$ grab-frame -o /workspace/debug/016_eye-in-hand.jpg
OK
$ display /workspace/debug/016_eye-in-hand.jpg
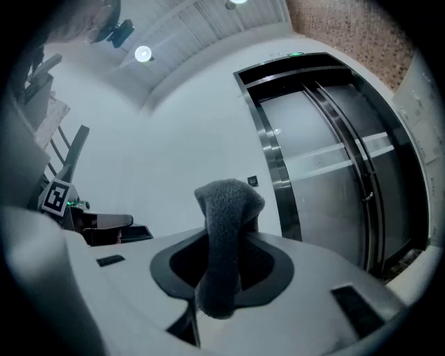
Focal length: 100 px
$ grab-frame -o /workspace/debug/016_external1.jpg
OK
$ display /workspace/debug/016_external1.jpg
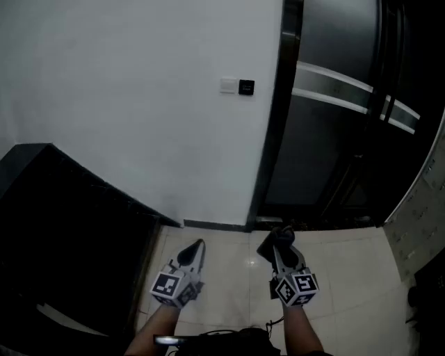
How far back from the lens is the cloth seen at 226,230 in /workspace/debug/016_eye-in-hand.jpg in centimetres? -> 8.0 cm
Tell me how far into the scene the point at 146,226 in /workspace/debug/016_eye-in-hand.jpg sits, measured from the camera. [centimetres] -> 138.6 cm
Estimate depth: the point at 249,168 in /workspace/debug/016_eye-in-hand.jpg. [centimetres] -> 87.9 cm
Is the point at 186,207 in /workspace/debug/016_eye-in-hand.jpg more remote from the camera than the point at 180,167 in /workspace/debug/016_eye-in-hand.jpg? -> no
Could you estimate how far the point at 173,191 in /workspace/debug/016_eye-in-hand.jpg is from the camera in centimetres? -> 122.8 cm
